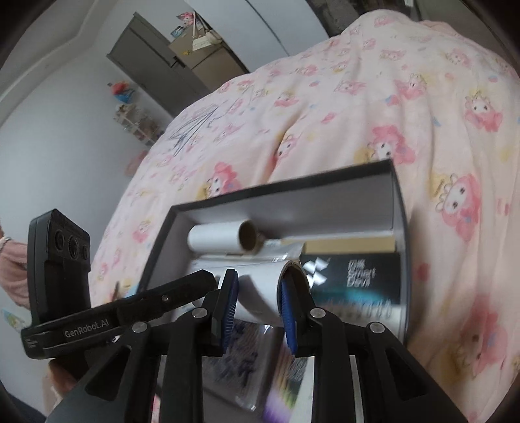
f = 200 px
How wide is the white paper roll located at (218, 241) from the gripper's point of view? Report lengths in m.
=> Around 0.044 metres, I'd say.
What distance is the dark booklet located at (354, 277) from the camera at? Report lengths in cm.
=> About 15.9 centimetres from the camera.
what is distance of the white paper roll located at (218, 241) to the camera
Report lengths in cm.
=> I'd estimate 25.8 centimetres.
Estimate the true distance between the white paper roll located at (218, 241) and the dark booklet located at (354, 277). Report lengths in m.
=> That's roughly 0.171 metres.
